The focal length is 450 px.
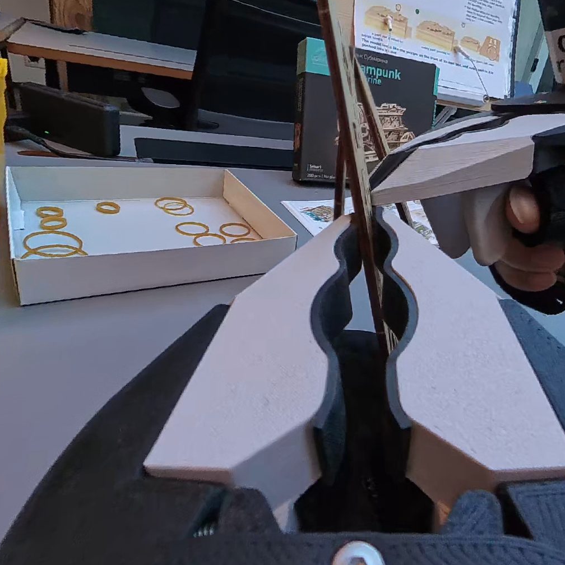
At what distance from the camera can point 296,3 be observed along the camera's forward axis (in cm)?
127.9

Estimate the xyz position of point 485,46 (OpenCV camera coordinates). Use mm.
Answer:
(328, -385, 658)

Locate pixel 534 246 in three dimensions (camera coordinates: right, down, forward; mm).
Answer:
(119, -17, 192)

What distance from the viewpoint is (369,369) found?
10.06 inches

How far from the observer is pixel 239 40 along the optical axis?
128.8cm

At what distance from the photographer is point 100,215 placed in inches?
17.12

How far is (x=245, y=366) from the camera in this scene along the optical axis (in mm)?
84

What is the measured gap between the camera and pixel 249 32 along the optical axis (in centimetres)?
127.5

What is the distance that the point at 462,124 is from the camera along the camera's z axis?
7.80 inches

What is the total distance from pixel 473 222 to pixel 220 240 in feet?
0.92

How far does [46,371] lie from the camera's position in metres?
0.27

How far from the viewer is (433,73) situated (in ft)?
1.90

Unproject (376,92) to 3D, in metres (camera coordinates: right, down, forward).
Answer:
(0.125, -0.252, 0.565)
